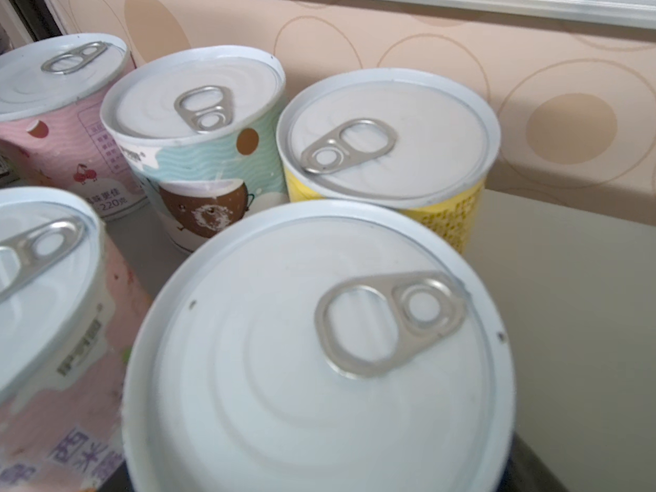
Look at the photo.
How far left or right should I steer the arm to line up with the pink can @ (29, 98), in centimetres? 13.0 centimetres left.
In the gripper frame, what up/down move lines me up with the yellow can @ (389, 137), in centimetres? 5.7 centimetres up.
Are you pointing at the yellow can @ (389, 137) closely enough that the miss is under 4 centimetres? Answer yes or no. No.
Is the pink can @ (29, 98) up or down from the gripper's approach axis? Up.
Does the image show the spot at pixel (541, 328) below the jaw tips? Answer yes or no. No.
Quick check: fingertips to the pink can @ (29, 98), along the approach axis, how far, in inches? 3.9 inches.
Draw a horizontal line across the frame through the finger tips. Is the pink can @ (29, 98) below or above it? Above.
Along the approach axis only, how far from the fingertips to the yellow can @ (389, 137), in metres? 0.053 metres.
